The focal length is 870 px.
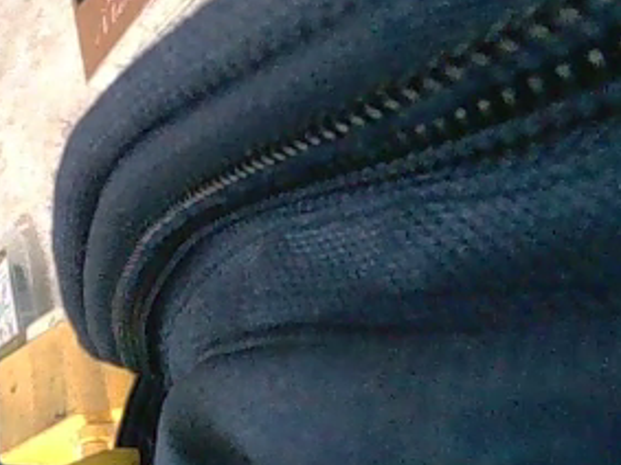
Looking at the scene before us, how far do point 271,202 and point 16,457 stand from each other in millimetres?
358

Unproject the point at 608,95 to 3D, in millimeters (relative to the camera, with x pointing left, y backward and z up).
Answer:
(-21, -66, 10)

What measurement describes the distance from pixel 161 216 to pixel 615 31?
0.146ft

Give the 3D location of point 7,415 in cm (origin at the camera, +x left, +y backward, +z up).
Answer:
(14.4, -40.1, -8.8)

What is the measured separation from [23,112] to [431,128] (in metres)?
0.539

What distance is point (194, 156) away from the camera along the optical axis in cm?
8.0

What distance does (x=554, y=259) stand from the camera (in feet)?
0.219

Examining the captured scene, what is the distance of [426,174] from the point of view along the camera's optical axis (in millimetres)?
73

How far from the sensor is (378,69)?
0.229 feet

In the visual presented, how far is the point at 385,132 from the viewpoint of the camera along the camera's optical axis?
73mm

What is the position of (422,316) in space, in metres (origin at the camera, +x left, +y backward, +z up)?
(-0.008, -0.070, -0.006)

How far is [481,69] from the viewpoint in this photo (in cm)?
6.8

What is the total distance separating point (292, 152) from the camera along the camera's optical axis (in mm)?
77

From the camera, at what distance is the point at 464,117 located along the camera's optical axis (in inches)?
2.78

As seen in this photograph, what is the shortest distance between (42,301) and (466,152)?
443 millimetres

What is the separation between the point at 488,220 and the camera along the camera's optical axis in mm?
69
